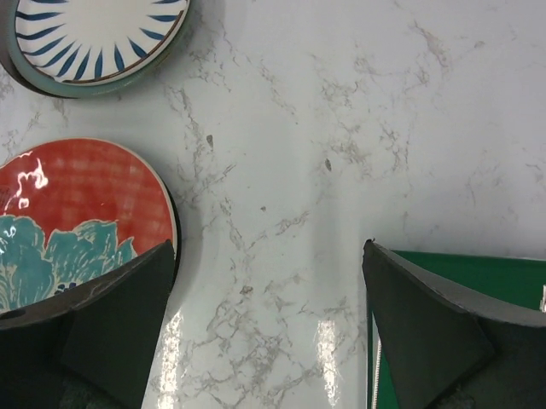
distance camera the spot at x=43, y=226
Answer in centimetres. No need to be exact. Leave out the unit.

33

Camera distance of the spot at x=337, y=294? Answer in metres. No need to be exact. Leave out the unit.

0.32

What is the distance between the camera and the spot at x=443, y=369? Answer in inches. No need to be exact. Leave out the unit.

3

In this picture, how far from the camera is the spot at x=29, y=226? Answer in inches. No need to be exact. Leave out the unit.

13

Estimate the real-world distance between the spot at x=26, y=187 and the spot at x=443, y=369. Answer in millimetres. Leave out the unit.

387

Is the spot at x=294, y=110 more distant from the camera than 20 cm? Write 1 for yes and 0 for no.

1

